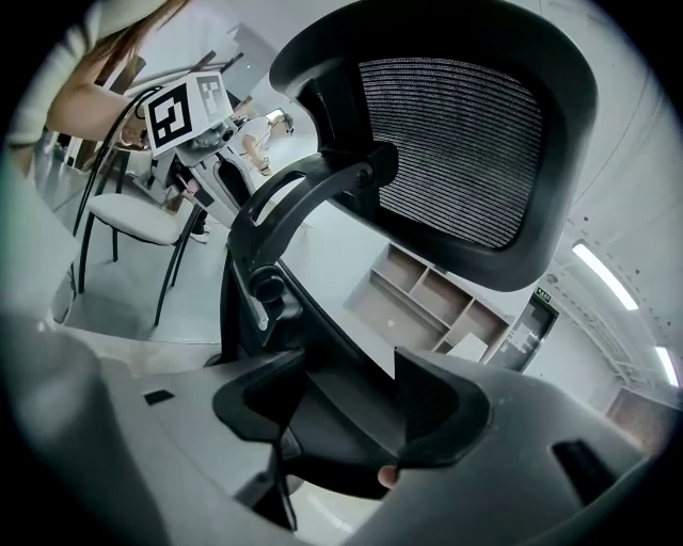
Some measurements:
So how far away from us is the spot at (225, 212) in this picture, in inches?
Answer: 6.5 in from the camera.
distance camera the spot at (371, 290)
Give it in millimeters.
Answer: About 1155 mm from the camera.
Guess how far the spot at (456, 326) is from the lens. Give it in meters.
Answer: 0.773 m.
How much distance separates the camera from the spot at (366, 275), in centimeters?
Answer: I'd estimate 112.8 cm.
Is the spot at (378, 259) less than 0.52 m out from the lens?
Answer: nope
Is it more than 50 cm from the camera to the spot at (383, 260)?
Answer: yep
